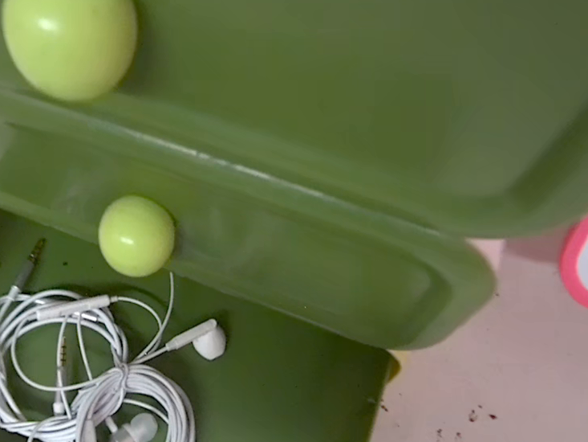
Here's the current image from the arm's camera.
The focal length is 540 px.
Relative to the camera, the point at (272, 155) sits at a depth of 0.123 meters.
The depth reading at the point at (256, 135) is 0.119 meters.
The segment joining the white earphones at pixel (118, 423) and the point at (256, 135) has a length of 0.175 meters.
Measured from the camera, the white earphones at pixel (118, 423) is 0.237 meters away.
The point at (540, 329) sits 0.292 meters from the camera.
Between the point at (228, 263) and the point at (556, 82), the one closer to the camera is the point at (556, 82).
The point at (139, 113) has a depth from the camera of 0.124 meters.
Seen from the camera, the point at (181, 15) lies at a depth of 0.099 meters.
